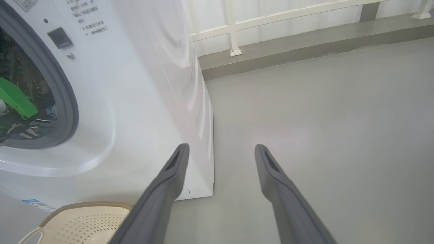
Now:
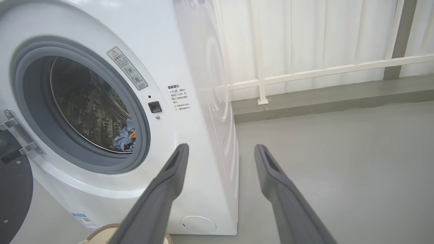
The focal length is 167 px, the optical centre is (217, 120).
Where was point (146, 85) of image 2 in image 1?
[34, 1]
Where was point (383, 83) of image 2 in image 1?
[360, 25]
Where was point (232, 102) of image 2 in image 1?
[200, 56]
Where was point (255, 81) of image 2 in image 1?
[225, 26]
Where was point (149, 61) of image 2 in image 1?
out of view
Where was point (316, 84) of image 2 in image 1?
[292, 28]
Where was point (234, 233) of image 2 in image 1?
[210, 194]
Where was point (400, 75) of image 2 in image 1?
[377, 16]
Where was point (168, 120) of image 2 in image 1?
[84, 57]
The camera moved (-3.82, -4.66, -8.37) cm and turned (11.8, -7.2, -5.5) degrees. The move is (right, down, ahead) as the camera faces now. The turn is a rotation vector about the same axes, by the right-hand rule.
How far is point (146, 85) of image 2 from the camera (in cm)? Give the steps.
Match in image 1: (34, 1)
Lens distortion: too large to triangulate
Depth ≈ 29.7 cm
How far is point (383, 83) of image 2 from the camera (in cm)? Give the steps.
Match in image 1: (360, 25)
Lens distortion: too large to triangulate
Depth ≈ 91.8 cm
